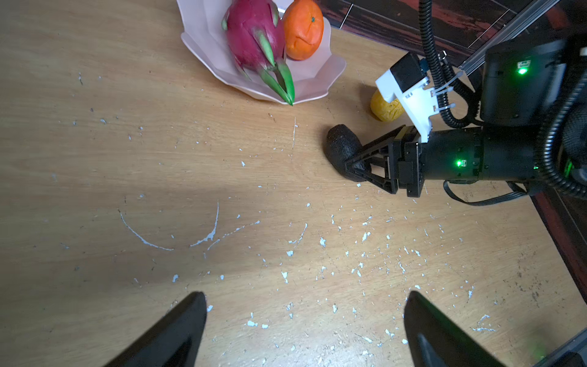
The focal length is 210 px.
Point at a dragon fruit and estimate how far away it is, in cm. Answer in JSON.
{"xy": [251, 22], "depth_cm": 26.0}
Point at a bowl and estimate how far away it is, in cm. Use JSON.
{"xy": [316, 72], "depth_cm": 35.0}
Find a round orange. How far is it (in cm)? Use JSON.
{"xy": [302, 19], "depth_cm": 29.4}
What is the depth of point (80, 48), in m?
0.26
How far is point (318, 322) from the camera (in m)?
0.25
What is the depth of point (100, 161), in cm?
22.5
